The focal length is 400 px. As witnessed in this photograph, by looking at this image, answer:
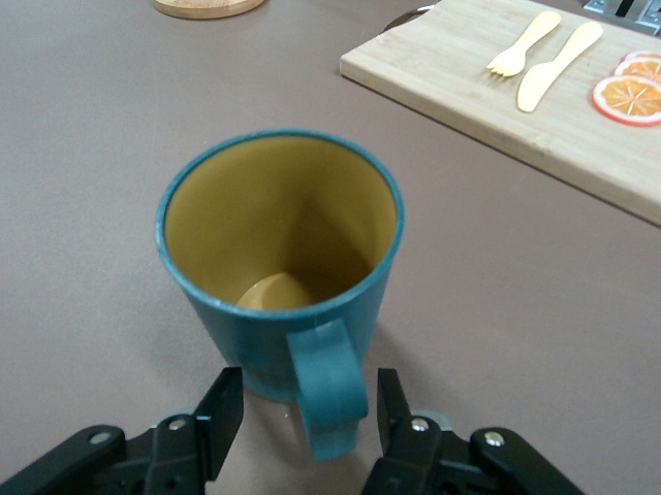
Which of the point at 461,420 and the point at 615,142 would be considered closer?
the point at 461,420

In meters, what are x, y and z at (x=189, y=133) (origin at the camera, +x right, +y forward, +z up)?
(-0.113, 0.313, 0.093)

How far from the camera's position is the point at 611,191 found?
26.7cm

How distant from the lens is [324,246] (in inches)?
7.31

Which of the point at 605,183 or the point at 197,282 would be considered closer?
the point at 197,282

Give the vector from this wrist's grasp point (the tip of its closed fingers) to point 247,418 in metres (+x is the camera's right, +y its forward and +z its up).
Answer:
(-0.030, 0.020, -0.015)

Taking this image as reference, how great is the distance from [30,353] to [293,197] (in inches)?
6.33

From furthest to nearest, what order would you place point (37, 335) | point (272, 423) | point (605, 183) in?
point (605, 183) > point (37, 335) > point (272, 423)

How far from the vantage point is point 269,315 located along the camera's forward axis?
4.20 inches

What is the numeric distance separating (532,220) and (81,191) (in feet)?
1.000

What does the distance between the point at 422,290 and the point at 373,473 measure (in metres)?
0.149

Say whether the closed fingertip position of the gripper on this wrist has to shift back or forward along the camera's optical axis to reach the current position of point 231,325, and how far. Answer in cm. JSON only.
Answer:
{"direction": "back", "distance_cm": 4.9}

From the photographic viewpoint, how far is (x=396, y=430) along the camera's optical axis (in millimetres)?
114

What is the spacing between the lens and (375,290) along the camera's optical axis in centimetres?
12.0

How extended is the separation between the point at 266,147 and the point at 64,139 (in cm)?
24.8

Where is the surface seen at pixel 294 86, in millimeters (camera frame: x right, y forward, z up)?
(-35, 356, 148)

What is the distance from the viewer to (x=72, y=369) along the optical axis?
0.197 metres

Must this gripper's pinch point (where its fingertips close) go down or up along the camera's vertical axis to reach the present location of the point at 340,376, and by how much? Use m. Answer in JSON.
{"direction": "up", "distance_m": 0.029}

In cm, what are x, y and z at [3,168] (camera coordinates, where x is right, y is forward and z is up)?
(-23.8, 28.6, 6.0)

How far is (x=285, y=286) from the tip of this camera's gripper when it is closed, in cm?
6.2

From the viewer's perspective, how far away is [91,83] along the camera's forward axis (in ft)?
1.170

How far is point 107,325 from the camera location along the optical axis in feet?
0.695

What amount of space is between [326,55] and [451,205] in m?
0.221

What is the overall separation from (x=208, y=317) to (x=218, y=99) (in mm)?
275

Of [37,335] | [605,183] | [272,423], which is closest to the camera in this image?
[272,423]

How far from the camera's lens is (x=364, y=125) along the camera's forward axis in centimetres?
32.1
